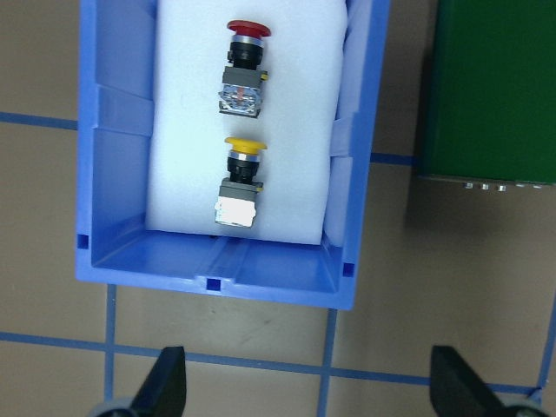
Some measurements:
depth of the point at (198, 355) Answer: approximately 44.8 centimeters
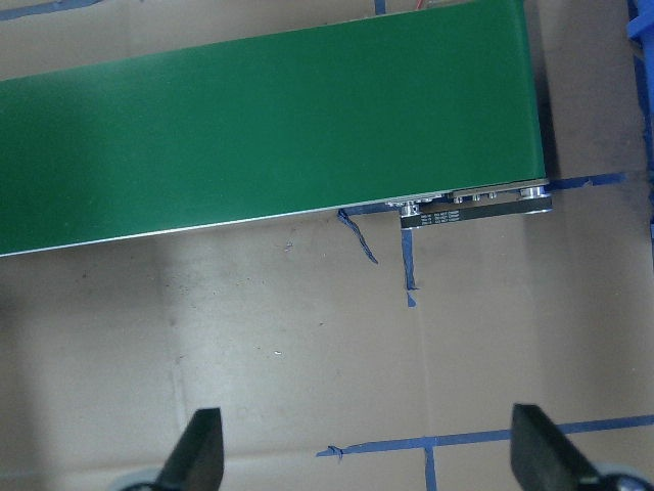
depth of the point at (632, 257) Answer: approximately 45.9 centimeters
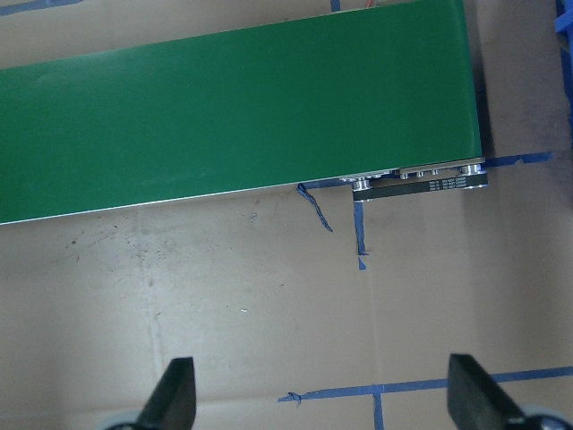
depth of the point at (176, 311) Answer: approximately 48.2 centimeters
